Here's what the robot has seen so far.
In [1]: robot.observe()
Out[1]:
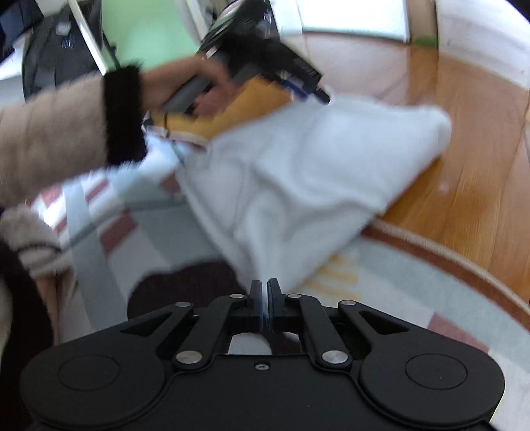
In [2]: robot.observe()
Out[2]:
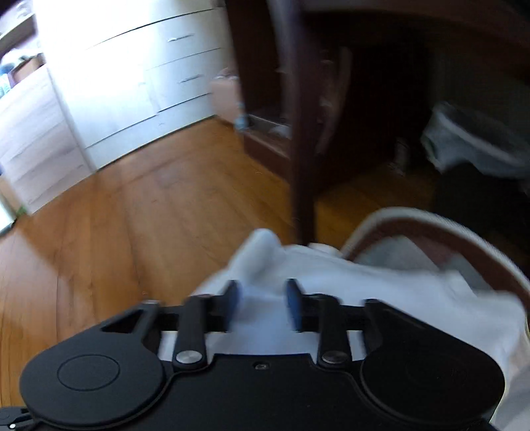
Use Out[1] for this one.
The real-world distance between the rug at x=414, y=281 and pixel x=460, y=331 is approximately sixty-five millimetres.
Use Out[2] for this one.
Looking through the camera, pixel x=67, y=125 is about seven hundred forty-one millimetres away.
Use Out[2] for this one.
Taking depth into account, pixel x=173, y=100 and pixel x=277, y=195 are seven hundred forty-seven millimetres apart.
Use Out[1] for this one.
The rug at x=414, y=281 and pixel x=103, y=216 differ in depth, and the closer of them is the rug at x=414, y=281.
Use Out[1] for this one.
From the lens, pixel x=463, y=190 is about two hundred twenty-three millimetres away.
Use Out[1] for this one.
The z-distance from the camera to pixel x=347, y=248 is two hundred thirteen millimetres.
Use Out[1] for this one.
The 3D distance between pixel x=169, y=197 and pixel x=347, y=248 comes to two hundred twenty-two millimetres.
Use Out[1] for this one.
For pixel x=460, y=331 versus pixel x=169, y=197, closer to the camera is pixel x=460, y=331.
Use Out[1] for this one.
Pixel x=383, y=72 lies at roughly four hundred forty-six millimetres from the camera.
